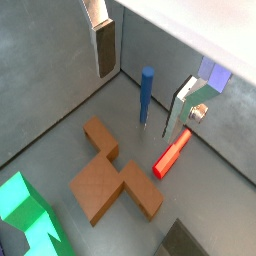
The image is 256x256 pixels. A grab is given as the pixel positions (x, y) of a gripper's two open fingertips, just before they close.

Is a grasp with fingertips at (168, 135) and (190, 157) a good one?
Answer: Yes

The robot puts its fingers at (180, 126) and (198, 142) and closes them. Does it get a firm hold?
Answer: No

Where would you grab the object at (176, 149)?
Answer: [[164, 145], [182, 164]]

